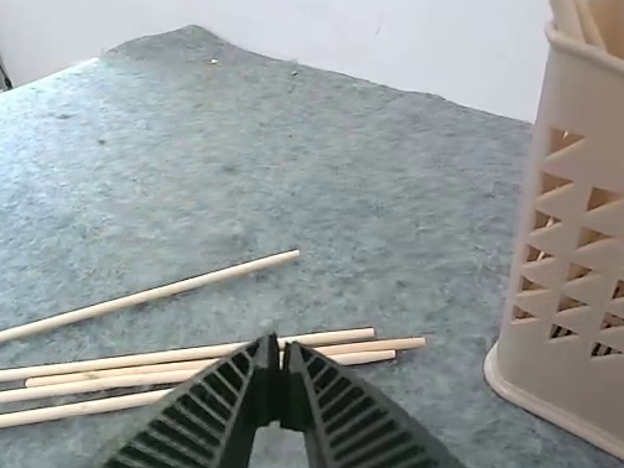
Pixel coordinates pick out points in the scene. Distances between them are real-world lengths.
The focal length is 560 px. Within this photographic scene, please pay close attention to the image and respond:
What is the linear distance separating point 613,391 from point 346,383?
5.71 inches

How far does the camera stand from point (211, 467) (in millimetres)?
87

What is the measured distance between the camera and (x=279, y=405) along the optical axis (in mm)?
126

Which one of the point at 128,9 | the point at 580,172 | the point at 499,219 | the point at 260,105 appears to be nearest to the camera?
the point at 580,172

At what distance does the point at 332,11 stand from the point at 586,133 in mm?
465

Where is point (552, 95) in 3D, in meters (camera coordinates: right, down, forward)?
(0.072, -0.041, 0.168)

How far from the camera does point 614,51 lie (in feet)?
0.69

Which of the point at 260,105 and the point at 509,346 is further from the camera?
the point at 260,105

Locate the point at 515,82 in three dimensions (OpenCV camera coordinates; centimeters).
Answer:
(17.5, -13.0, 48.0)

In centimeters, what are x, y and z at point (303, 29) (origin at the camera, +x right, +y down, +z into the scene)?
(-0.9, -22.6, 61.9)

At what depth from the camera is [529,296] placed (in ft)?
0.69

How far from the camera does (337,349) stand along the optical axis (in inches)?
10.48

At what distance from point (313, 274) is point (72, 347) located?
130 mm

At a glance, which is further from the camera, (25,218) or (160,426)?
(25,218)

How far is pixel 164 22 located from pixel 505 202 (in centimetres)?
62.3

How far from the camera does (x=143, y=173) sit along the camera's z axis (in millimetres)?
412

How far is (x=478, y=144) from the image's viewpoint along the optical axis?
1.347 ft

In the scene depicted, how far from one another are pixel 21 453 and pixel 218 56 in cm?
44.3

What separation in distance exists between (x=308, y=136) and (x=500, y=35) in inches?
7.37

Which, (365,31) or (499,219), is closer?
(499,219)

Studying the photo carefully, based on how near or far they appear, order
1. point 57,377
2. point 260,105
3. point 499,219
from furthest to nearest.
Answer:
point 260,105
point 499,219
point 57,377

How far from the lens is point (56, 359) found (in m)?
0.28

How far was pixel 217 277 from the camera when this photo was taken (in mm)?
315
